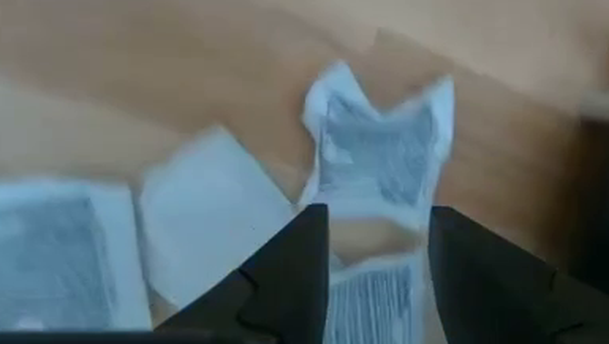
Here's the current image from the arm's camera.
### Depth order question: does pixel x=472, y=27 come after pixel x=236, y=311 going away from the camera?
Yes.

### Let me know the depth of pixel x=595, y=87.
I'd estimate 15.6 centimeters.

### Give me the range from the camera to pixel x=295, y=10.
Roughly 12.4 centimeters from the viewpoint.

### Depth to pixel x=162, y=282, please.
Maybe 12.8 centimeters.

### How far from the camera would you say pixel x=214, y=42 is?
Roughly 12.0 centimeters from the viewpoint.

